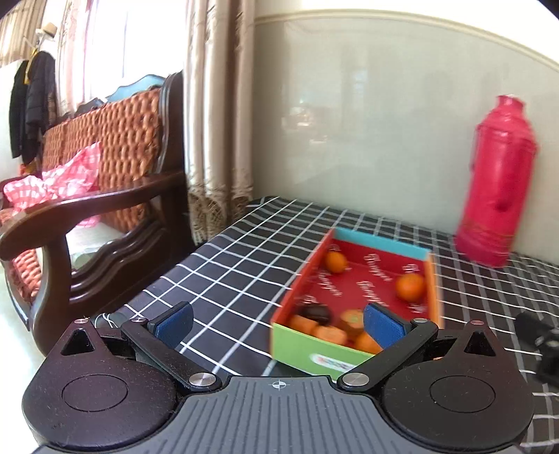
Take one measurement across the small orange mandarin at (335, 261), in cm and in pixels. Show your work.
Real size ≈ 3.3 cm
Opposite edges: (335, 251), (335, 273)
Size in the image = 273 - 251 = 22 px
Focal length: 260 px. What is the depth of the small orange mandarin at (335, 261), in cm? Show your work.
Depth = focal length · real size / size in the image = 260 · 3.3 / 22 = 39.0 cm
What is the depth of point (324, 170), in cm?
65.8
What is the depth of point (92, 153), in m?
0.81
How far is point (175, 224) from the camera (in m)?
0.75
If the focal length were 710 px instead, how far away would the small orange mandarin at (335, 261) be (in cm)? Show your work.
Depth = focal length · real size / size in the image = 710 · 3.3 / 22 = 106.5 cm
